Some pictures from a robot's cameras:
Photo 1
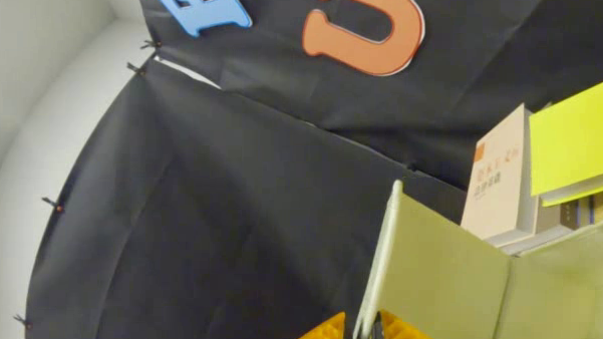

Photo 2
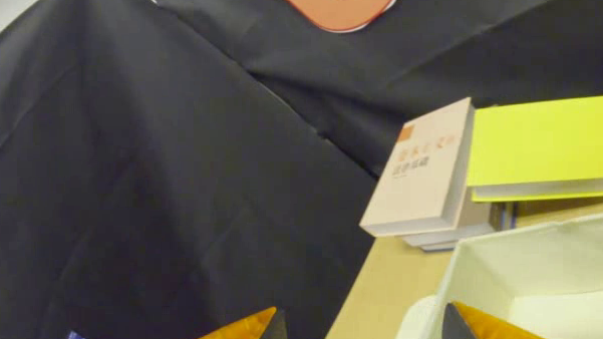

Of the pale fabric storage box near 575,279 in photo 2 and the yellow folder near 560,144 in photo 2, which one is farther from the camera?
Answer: the yellow folder
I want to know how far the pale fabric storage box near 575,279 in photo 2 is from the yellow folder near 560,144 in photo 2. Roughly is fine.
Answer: 20 cm
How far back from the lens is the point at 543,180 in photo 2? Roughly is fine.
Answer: 30 cm
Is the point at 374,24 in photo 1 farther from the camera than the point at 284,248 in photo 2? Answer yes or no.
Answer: no
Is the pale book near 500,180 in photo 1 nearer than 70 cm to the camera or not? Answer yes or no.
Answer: yes
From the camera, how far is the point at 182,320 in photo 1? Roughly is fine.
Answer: 77 cm
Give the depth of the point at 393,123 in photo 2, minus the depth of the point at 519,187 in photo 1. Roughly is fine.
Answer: 41 cm
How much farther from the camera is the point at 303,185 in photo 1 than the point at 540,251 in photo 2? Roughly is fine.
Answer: 71 cm
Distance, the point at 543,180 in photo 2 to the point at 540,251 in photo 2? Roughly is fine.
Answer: 13 cm
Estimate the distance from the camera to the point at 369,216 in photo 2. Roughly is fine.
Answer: 49 cm
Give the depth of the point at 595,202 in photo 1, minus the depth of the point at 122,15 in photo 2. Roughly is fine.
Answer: -42 cm
